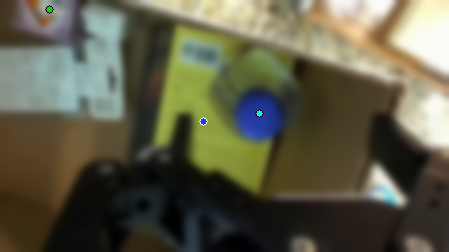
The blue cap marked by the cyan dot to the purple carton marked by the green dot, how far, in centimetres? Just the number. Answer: 27.3
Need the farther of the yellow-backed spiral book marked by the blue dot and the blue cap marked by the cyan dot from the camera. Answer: yellow-backed spiral book
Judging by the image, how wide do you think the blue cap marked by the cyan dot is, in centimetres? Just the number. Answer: 3.1
